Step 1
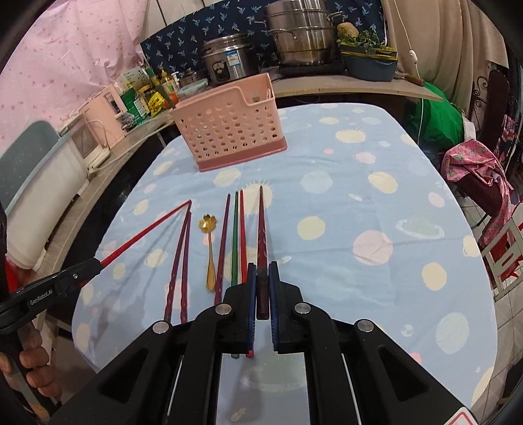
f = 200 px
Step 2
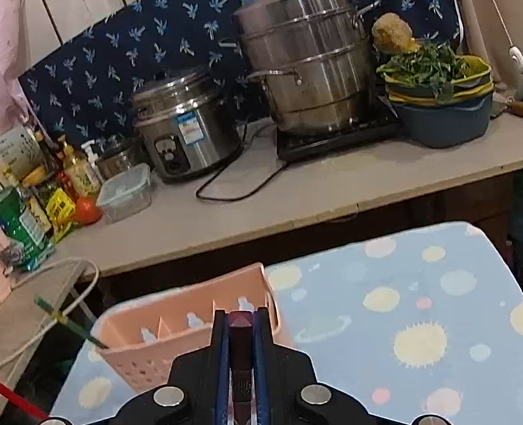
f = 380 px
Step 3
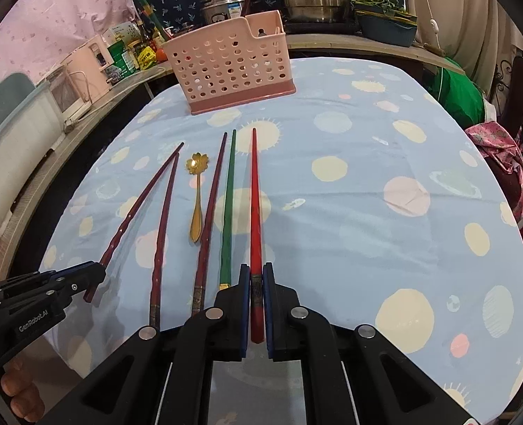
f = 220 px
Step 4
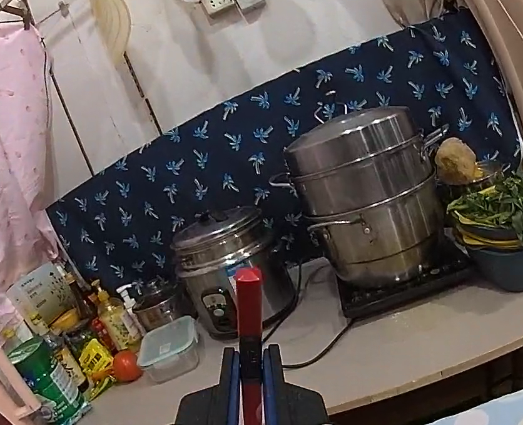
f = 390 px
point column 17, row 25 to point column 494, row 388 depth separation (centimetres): 39.5
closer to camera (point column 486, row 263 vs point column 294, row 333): point column 486, row 263
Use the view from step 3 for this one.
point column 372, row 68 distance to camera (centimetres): 36.4
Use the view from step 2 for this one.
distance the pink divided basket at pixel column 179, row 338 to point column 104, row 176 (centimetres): 93.8
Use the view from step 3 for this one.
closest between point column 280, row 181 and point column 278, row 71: point column 280, row 181
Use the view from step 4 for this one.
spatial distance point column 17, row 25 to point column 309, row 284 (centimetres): 127.8
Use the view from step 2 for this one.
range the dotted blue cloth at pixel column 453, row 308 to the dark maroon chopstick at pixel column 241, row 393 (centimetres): 37.8
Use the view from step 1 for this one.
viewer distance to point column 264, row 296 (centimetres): 10.9
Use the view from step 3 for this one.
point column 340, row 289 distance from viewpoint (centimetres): 13.4
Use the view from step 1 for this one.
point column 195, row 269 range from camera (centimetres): 24.9
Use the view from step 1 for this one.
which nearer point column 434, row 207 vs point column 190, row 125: point column 434, row 207
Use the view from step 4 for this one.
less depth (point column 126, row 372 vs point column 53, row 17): point column 126, row 372
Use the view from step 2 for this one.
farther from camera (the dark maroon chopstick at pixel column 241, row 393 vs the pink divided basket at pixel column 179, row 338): pink divided basket
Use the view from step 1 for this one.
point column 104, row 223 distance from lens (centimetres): 63.3
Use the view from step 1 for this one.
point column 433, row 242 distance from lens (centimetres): 18.0
